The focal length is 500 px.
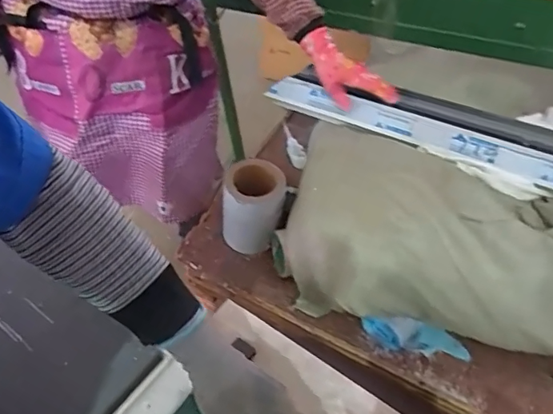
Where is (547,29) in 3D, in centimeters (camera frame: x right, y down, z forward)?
(54.3, -35.7, 102.4)

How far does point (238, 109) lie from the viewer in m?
1.761

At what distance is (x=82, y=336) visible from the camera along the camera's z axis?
2.090 feet

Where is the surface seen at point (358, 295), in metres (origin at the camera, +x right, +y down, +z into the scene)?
(0.125, 0.134, 0.763)

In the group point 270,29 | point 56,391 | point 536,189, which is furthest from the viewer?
point 270,29

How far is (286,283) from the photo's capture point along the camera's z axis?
2.889ft

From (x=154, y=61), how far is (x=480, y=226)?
0.581 m

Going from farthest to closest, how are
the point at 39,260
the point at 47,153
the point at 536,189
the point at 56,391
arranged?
the point at 536,189 > the point at 56,391 > the point at 39,260 > the point at 47,153

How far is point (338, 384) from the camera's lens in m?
0.619

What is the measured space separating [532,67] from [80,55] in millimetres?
922

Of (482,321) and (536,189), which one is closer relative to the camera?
(482,321)

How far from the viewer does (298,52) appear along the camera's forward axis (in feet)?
8.001

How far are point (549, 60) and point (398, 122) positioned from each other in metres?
0.421

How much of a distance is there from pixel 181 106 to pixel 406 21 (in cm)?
56.3

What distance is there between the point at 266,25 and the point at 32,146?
2.119 m

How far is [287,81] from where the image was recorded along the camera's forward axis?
3.290ft

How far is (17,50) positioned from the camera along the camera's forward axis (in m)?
0.839

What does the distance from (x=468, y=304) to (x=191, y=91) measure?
577 millimetres

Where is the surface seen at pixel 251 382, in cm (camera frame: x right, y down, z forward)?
(-2.4, 17.1, 48.4)

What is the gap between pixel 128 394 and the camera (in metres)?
0.597

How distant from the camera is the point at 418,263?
74.1 centimetres

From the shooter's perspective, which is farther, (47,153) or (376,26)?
(376,26)

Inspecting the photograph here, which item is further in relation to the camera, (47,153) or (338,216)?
(338,216)
